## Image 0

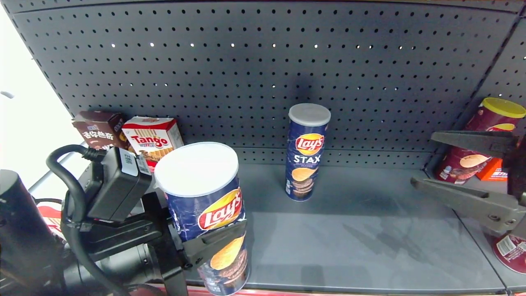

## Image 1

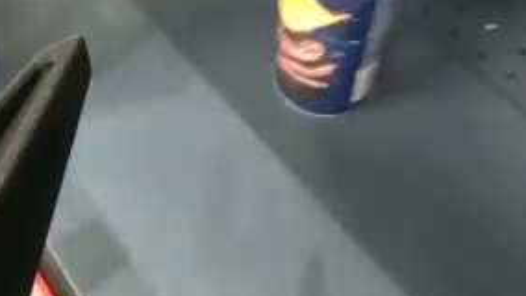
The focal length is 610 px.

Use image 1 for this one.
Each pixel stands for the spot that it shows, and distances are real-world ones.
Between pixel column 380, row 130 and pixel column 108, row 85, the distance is 181 millimetres.
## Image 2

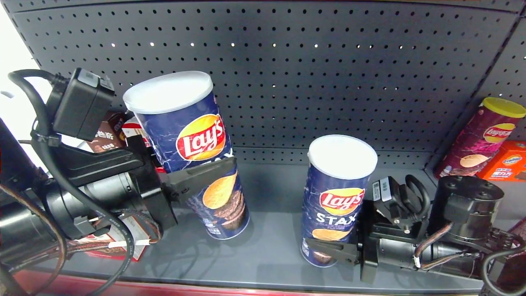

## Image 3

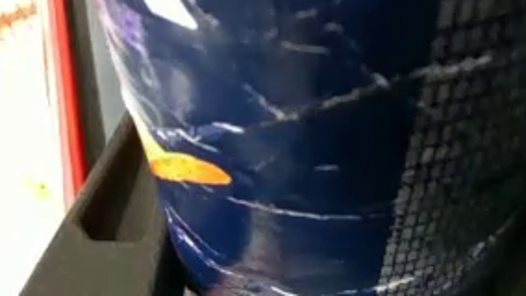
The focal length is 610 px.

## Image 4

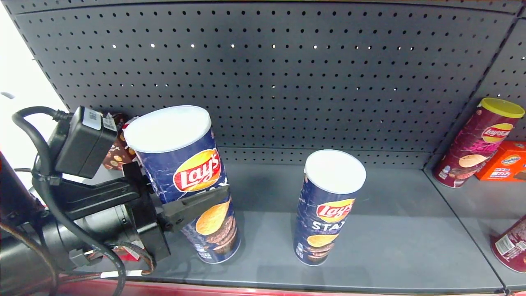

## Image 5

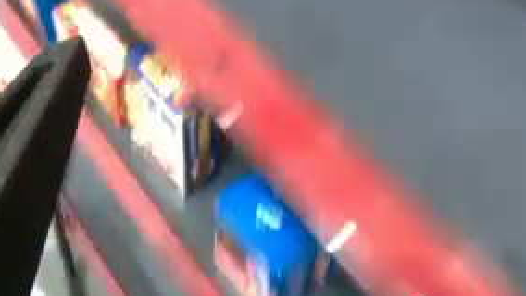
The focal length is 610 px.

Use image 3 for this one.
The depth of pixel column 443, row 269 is 76 millimetres.
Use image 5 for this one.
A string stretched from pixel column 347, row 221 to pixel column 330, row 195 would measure 13 millimetres.
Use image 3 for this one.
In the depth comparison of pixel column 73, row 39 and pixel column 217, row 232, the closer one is pixel column 217, row 232.
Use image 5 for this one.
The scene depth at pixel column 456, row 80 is 282 millimetres.
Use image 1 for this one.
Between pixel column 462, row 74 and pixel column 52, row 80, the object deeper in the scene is pixel column 462, row 74.
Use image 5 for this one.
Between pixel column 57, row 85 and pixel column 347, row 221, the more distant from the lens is pixel column 347, row 221.
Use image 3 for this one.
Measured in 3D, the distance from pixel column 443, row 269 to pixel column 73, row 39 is 214 millimetres.
